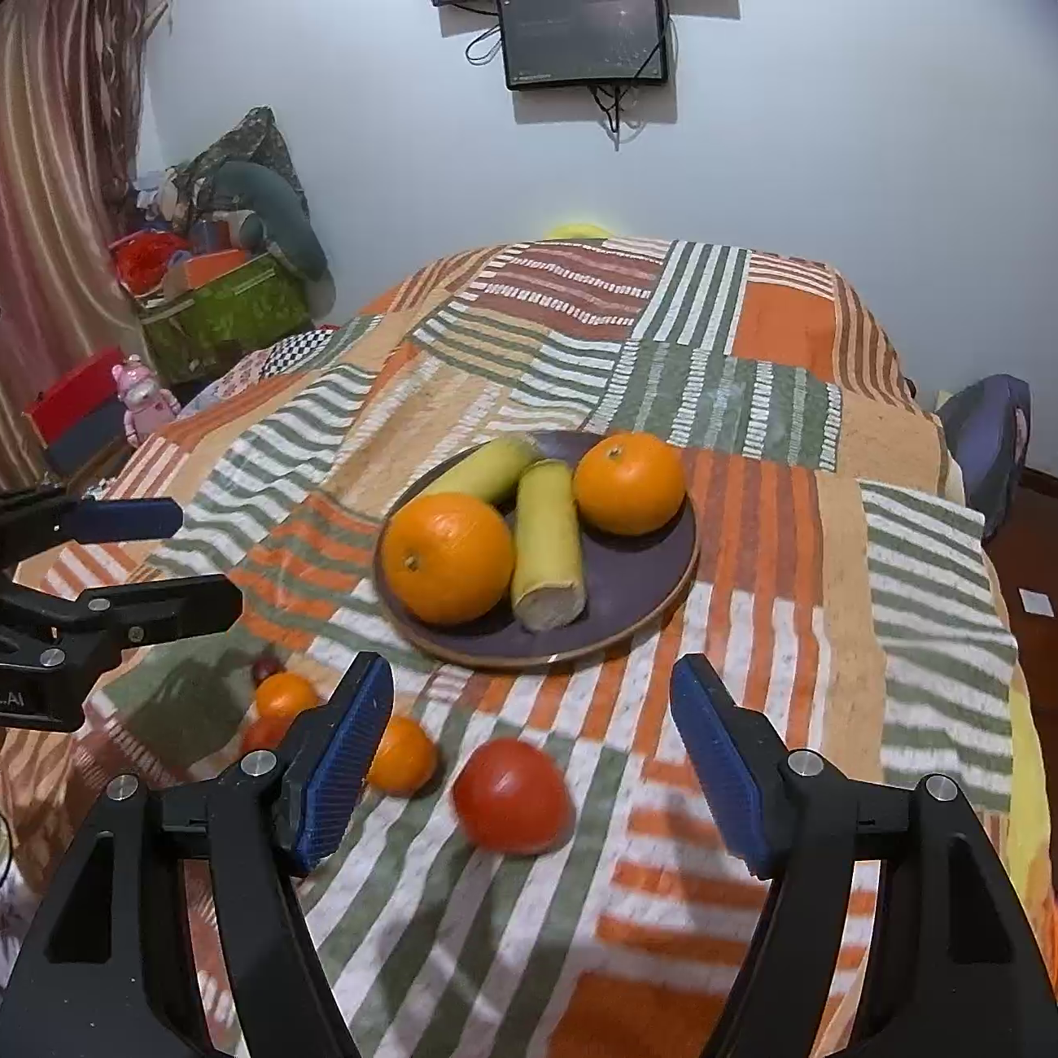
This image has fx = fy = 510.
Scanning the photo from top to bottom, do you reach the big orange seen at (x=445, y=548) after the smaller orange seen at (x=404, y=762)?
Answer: no
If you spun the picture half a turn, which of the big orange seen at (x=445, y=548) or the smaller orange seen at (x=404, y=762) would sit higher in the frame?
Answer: the smaller orange
